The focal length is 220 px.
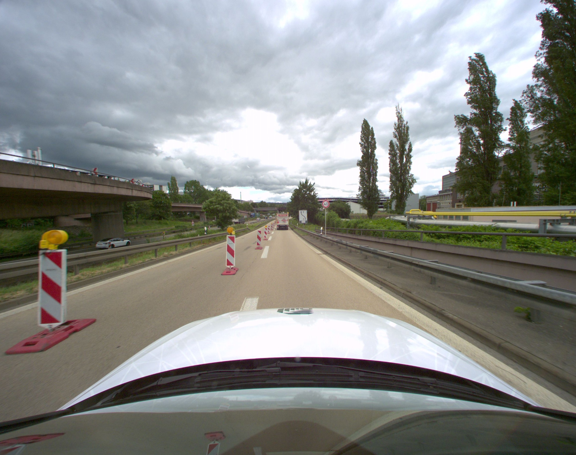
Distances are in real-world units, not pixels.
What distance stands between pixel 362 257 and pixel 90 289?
906 centimetres

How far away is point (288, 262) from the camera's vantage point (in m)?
9.37

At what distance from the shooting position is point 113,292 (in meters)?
5.25

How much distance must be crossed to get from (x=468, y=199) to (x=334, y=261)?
4485 cm

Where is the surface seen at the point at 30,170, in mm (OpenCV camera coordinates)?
(-13066, -2751, 10780)

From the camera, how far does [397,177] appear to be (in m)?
60.4

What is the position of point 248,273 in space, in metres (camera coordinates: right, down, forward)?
(-1.44, 1.56, 7.15)

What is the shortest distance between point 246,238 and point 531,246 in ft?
74.7

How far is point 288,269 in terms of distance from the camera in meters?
7.78

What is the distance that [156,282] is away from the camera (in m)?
6.22

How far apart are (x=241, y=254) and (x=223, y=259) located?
67.6 inches

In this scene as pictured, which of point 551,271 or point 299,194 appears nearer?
point 551,271

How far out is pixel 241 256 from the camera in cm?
1131

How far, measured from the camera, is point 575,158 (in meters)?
25.5

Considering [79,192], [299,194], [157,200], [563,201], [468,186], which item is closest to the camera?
[79,192]

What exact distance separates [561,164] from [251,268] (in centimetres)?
4166

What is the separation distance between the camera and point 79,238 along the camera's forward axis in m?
42.5

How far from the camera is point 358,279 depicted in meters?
6.11

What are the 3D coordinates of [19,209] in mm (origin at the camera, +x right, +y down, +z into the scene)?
(-17840, -1095, 14084)

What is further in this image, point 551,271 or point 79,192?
point 79,192

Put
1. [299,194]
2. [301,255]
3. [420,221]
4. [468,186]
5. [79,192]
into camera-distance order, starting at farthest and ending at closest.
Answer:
[299,194] → [468,186] → [420,221] → [79,192] → [301,255]

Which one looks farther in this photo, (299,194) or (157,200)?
(157,200)

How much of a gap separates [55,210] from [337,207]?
59776 mm
